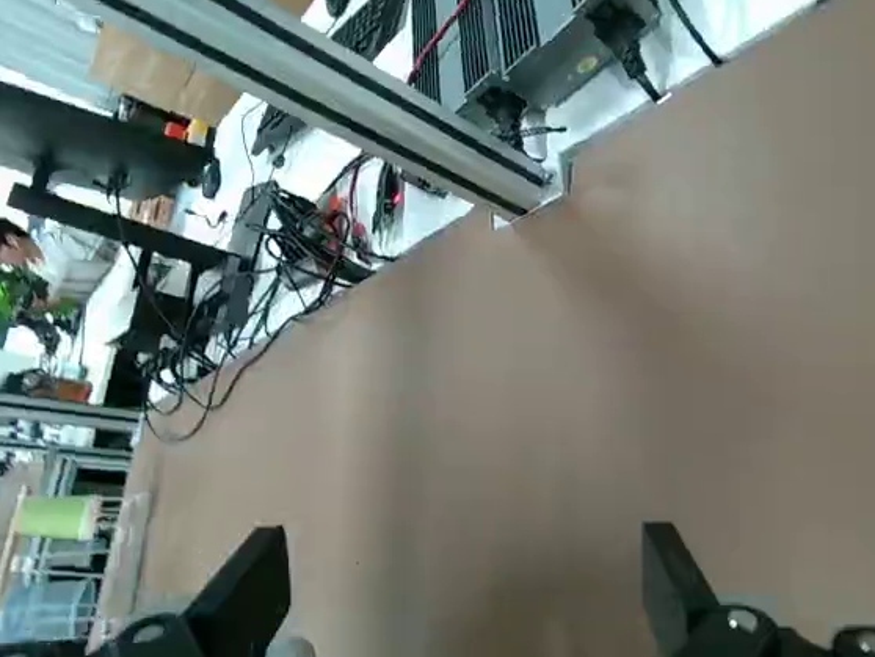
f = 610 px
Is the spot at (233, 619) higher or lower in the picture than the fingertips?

The spot at (233, 619) is lower in the picture.

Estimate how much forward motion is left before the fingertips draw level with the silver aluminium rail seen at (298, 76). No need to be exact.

The silver aluminium rail seen at (298, 76): 20 centimeters.

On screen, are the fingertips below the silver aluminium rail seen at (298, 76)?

Yes.

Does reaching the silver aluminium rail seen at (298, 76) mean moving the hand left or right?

I'd say left.

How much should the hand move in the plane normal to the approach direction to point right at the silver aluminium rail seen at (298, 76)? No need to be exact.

It's 11 centimeters left and 17 centimeters up.

